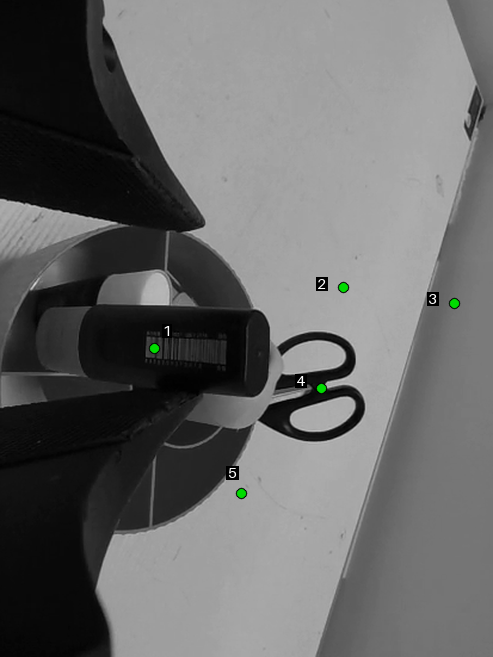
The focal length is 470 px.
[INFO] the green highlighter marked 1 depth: 141mm
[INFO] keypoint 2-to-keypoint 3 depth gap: 155mm
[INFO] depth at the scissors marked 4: 269mm
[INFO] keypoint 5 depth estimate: 397mm
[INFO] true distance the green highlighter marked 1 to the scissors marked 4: 149mm
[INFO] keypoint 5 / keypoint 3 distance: 438mm
